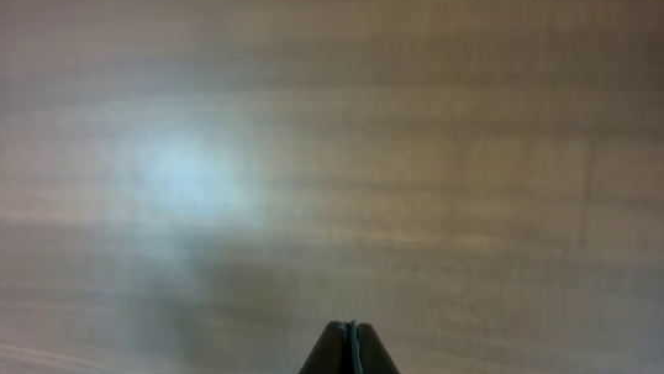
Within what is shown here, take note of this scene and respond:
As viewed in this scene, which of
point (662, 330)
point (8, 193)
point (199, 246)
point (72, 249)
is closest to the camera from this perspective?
point (662, 330)

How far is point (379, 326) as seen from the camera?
0.340 m

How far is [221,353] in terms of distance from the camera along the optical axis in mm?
372

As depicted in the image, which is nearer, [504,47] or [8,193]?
[504,47]

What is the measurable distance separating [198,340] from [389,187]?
231mm

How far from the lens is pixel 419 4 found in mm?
381

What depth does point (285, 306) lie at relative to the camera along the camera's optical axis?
364 mm

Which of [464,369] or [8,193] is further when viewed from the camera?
[8,193]

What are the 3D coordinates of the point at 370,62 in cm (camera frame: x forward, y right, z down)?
(38.3, 3.8, -11.9)

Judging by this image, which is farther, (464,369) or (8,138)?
(8,138)

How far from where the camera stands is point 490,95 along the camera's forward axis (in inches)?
13.74

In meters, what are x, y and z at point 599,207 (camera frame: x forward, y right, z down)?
(0.312, 0.215, 0.017)

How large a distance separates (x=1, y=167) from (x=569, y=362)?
0.618 metres

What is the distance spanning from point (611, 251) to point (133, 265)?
436 millimetres

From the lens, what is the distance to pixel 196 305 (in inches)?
15.21

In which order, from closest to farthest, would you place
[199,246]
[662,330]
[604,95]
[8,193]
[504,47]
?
1. [662,330]
2. [604,95]
3. [504,47]
4. [199,246]
5. [8,193]

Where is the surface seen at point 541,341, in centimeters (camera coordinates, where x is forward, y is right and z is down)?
(30.7, 16.6, 12.2)

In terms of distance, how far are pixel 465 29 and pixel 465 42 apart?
1.4 cm

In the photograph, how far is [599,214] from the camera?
311 millimetres

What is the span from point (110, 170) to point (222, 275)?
177 mm

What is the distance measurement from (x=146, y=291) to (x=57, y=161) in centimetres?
19.1

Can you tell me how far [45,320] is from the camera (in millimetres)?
427

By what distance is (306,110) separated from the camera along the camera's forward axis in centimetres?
39.2
